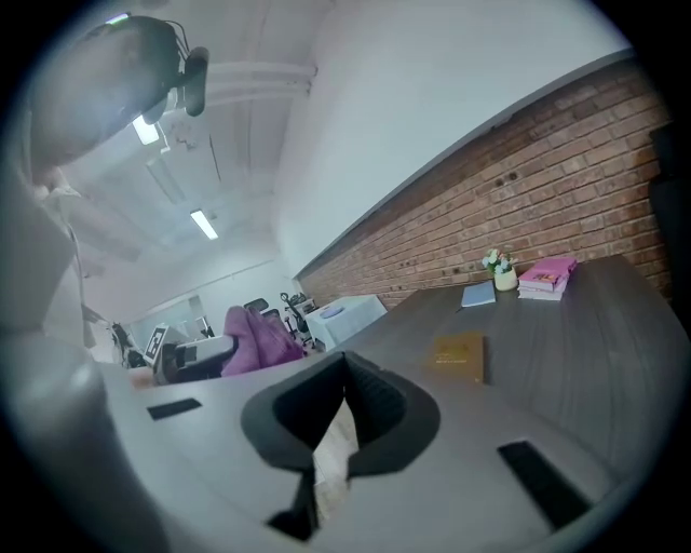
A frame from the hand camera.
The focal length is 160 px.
Which sits further from the lens, the point at [195, 319] or the point at [354, 142]? Reply in plain English.

It would be the point at [195, 319].

How far is the point at [388, 204] from where the picture was taken (feet)? Reply in plain English.

Around 4 ft.

What distance is the point at [294, 225] from the camera at (feet)? Reply in plain English.

Roughly 8 ft from the viewpoint.

The point at [205, 242] and the point at [352, 267]: which is further from the camera? Reply in plain English.

It's the point at [205, 242].

What's the camera's distance to the point at [270, 271] (feet)? Reply in plain English.

Its depth is about 13 ft.

So how far is the point at [388, 204] from the point at [352, 267] (feet)? Reply in plain English.

Around 3 ft, point to point.

